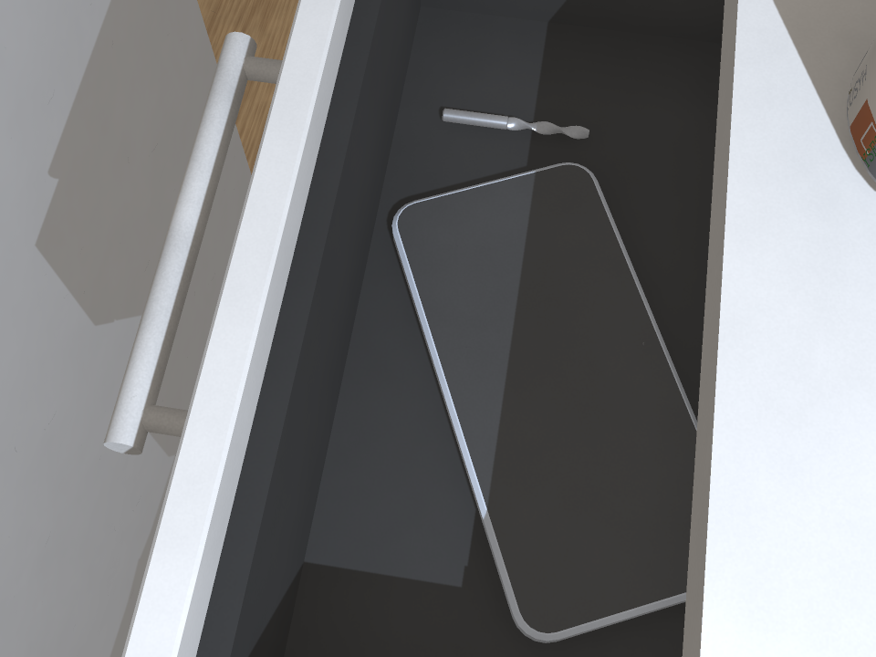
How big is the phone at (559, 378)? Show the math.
Actual span ≈ 15.8 cm
Edge pixels: (497, 179), (635, 617)
Span in pixels = sqrt((635 - 497)^2 + (617 - 179)^2) = 459 px
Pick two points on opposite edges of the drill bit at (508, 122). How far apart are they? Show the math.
Actual span ≈ 5.5 cm
Edge pixels: (442, 114), (588, 133)
Span in pixels = sqrt((588 - 442)^2 + (133 - 114)^2) = 147 px
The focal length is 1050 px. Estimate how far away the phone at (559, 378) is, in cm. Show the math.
Depth = focal length * actual span / span in pixels = 1050 * 15.8 / 459 = 36.1 cm
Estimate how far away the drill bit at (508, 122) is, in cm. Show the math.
Depth = focal length * actual span / span in pixels = 1050 * 5.5 / 147 = 39.3 cm
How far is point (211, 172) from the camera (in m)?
0.333
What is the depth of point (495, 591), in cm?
33.0
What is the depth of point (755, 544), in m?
0.220
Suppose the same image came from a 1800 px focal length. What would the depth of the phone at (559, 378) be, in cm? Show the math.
Depth = focal length * actual span / span in pixels = 1800 * 15.8 / 459 = 62.0 cm
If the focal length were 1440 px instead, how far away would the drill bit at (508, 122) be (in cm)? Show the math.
Depth = focal length * actual span / span in pixels = 1440 * 5.5 / 147 = 53.9 cm
